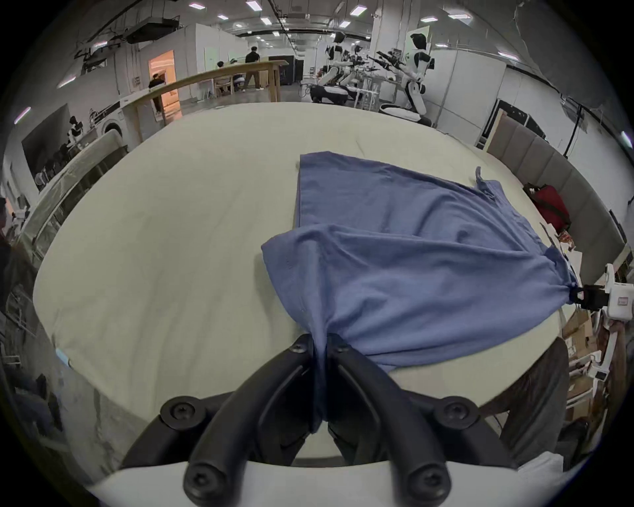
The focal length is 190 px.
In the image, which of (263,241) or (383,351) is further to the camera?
(263,241)

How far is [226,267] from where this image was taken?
17.0 cm

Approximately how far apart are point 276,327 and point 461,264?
0.690 feet

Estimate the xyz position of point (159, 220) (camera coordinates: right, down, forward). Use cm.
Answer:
(-22.5, -4.7, 20.4)

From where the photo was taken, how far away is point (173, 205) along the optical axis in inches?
8.84

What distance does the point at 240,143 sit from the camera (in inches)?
14.47

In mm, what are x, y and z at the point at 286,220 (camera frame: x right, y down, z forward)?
(-36, -39, 214)

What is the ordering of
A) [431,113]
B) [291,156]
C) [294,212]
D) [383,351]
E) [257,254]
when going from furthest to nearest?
[431,113] → [291,156] → [294,212] → [257,254] → [383,351]

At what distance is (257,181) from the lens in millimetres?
263

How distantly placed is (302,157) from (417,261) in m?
0.251

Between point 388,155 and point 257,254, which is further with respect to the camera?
point 388,155

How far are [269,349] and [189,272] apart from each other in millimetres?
112

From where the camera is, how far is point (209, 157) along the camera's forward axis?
321mm

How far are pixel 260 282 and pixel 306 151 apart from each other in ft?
0.964

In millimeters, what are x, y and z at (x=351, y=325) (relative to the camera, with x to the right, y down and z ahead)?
(27, 57, 141)

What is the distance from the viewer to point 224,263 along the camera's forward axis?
0.173 metres

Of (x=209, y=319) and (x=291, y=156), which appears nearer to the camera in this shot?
(x=209, y=319)

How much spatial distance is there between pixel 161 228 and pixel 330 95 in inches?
145.22

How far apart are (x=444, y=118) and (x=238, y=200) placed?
362.4 cm

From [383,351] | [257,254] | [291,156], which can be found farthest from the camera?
[291,156]

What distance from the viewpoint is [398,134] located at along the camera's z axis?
1.720 feet

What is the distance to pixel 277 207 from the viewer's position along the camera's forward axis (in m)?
0.228

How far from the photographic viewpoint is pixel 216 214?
0.214 m
